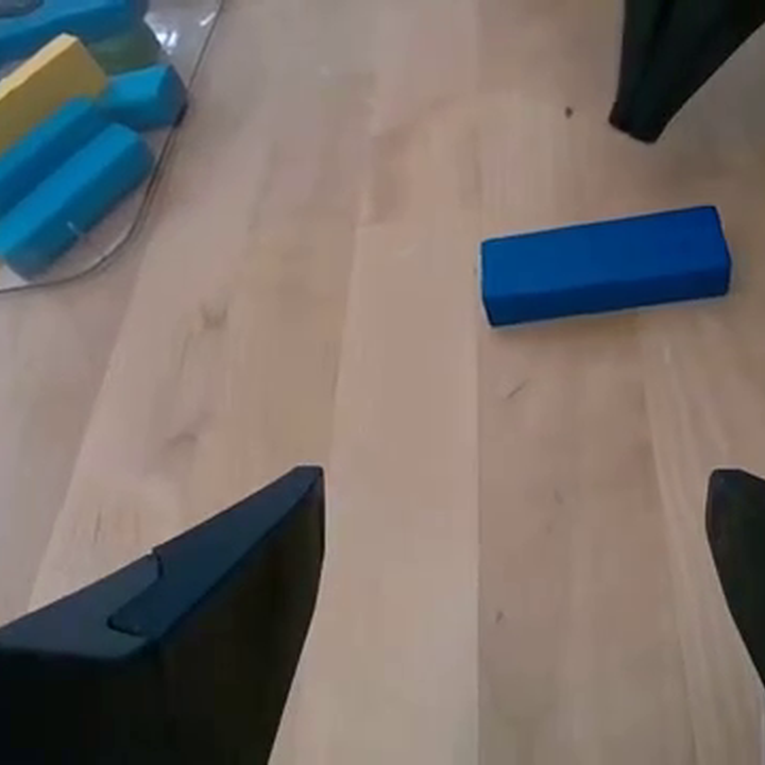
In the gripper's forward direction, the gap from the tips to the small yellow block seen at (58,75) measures 233 mm.
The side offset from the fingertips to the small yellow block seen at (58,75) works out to 187 mm left.
